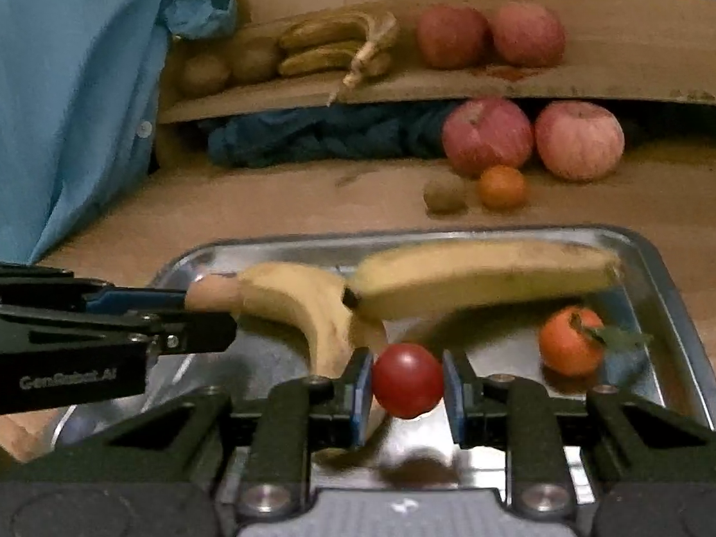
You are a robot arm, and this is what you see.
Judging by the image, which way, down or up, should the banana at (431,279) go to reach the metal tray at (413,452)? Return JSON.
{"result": "down"}
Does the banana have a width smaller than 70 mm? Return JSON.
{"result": true}
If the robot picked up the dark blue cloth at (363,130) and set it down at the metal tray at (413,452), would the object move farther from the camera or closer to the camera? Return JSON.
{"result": "closer"}
